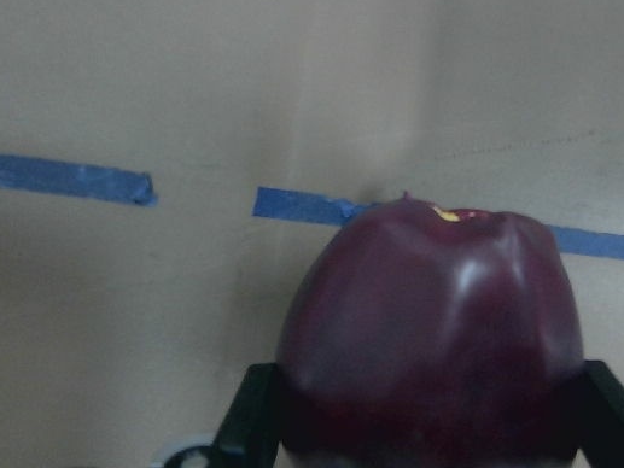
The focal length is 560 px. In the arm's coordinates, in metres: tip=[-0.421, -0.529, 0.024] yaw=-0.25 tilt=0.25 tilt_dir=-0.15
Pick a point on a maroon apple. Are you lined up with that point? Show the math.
Maroon apple: pixel (431, 346)
Spot straight below the gripper: (423, 381)
Offset right in the image ≈ -0.003 m
Offset up in the image ≈ 0.018 m
Image right, in the arm's axes = (cos(yaw), sin(yaw)) = (cos(-0.25), sin(-0.25)) = (0.969, -0.247)
Image up, in the arm's axes = (-sin(yaw), cos(yaw)) = (0.247, 0.969)
Move = offset right × image right + offset up × image up = -0.003 × (0.969, -0.247) + 0.018 × (0.247, 0.969) = (0.002, 0.018) m
Goal = tip + move = (-0.421, -0.529) + (0.002, 0.018) = (-0.419, -0.511) m
Length of the move = √(0.002² + 0.018²) = 0.018 m
Lined up (within 0.02 m)? 0.018 < 0.02, so yes
